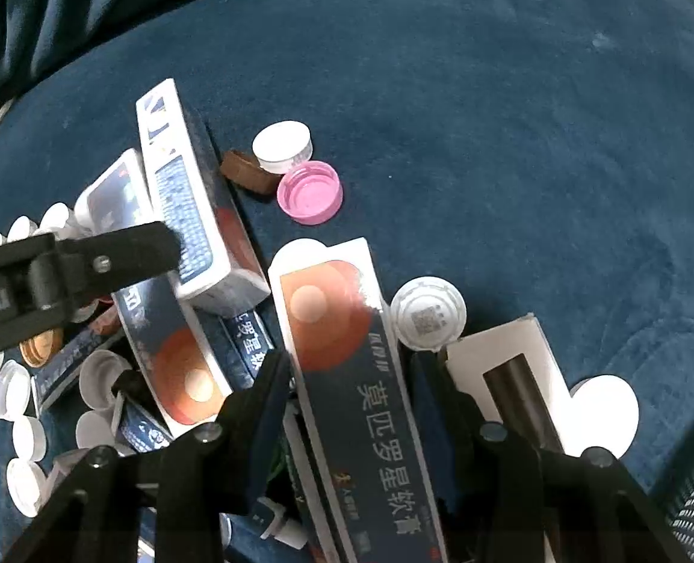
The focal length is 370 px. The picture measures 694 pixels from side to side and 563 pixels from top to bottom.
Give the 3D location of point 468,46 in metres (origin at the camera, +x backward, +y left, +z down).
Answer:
(-0.204, -0.082, -0.157)

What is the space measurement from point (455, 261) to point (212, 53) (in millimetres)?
234

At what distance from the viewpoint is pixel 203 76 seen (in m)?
0.23

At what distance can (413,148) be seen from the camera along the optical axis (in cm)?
18.4

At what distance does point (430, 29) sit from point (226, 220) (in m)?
0.20

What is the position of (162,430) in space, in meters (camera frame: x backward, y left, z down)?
(-0.138, 0.080, 0.065)

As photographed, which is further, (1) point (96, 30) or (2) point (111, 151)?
(1) point (96, 30)

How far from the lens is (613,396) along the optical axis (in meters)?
0.12

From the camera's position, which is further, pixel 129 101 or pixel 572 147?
pixel 129 101

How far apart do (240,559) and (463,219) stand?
0.634ft

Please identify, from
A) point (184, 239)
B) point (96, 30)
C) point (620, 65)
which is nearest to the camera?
point (184, 239)

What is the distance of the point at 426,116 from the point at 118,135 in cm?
21.6

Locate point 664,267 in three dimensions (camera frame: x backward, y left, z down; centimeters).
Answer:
(-14.7, -17.2, -0.7)

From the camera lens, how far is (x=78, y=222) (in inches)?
7.07

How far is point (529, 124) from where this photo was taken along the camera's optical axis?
181 millimetres

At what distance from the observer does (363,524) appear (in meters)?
0.10

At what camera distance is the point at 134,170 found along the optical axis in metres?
0.15

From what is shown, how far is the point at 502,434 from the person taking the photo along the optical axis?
0.07 meters

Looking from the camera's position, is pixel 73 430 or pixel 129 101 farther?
pixel 129 101

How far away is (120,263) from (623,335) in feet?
0.69

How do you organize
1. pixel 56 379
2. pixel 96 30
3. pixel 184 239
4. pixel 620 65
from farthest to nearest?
pixel 96 30 > pixel 620 65 > pixel 56 379 > pixel 184 239

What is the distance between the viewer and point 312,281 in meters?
0.12

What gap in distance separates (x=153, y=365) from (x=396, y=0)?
0.957 ft
